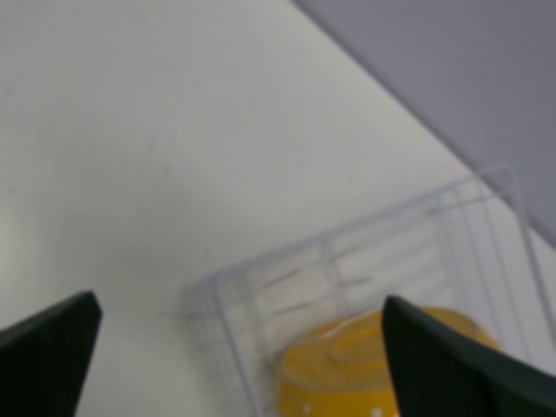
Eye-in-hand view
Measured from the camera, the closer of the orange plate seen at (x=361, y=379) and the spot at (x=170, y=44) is the orange plate seen at (x=361, y=379).
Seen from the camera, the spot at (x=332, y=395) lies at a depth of 36 centimetres.
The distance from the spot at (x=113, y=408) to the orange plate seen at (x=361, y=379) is 20 centimetres.
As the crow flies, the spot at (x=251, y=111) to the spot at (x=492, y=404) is 47 centimetres.
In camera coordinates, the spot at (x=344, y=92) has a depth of 60 centimetres.
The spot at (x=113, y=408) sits 39 centimetres from the camera.
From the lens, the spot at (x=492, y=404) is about 8 centimetres away.
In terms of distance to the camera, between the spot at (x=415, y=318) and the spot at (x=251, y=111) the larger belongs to the spot at (x=251, y=111).
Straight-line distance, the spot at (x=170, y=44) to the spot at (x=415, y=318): 43 centimetres.
